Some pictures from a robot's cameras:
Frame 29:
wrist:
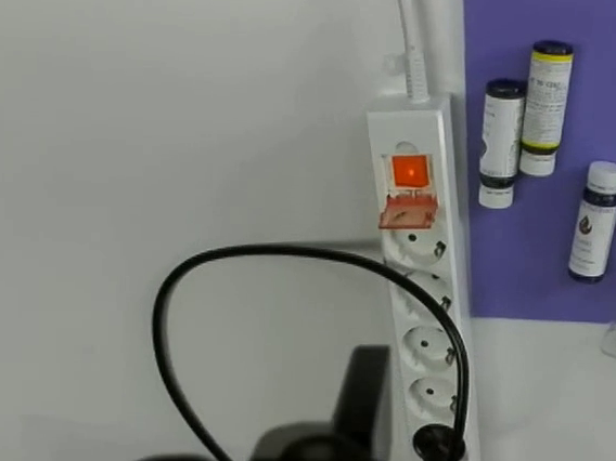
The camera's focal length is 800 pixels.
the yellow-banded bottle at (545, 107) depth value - 46.0 cm
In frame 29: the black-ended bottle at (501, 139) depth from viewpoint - 47.7 cm
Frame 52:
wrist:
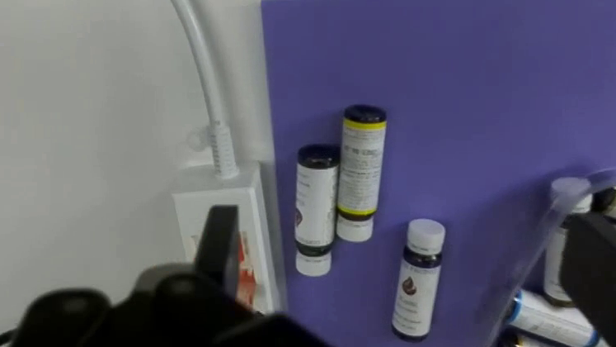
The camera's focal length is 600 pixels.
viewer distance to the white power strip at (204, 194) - 33.3 cm
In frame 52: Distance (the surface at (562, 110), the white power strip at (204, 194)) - 20.9 cm
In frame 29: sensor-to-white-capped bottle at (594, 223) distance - 47.9 cm
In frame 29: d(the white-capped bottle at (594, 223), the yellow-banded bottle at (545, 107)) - 8.1 cm
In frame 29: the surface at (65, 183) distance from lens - 62.3 cm
